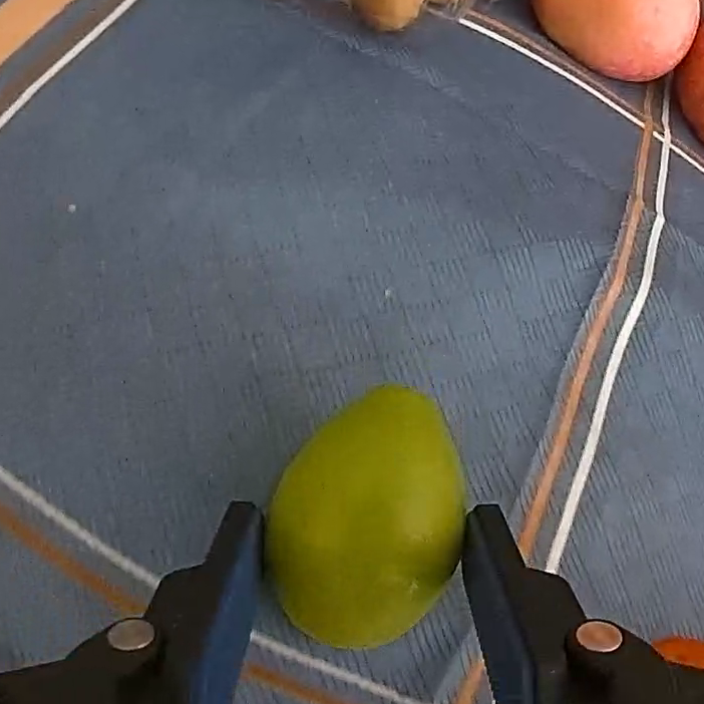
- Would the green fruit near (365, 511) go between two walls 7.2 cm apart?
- Yes.
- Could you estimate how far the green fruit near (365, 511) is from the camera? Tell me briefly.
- In camera coordinates, the green fruit near (365, 511) has a depth of 10.3 cm.
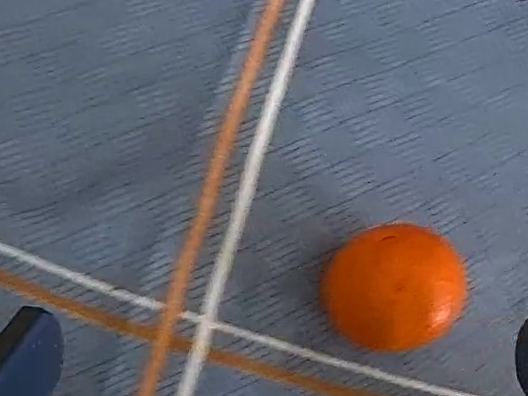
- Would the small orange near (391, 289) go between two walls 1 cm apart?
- No.
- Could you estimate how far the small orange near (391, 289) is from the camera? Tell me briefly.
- In camera coordinates, the small orange near (391, 289) has a depth of 12.4 cm.
